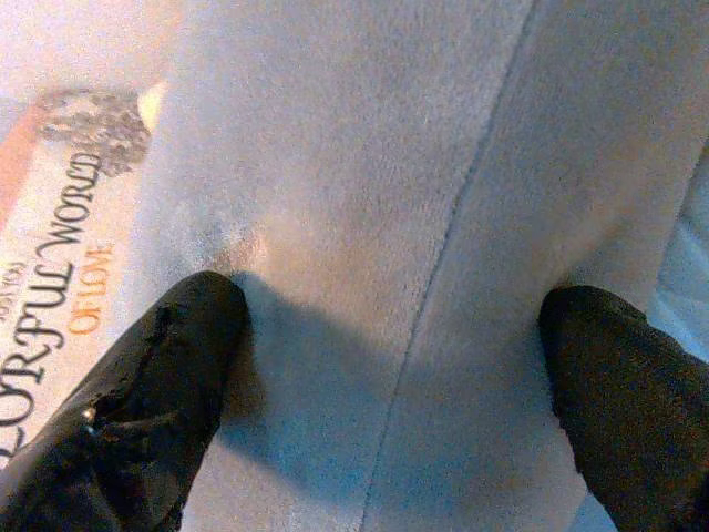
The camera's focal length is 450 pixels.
Input: Compute the norm of the vector from the point at (284, 248) to the point at (325, 328). I need it in inches. Number only.
Output: 0.7
Input: What depth would a depth sensor at the camera report for the point at (293, 94), in inches? Number only.
Output: 3.4
Input: Need the farther of the point at (284, 248) and the point at (471, 125) from the camera.
Output: point at (284, 248)
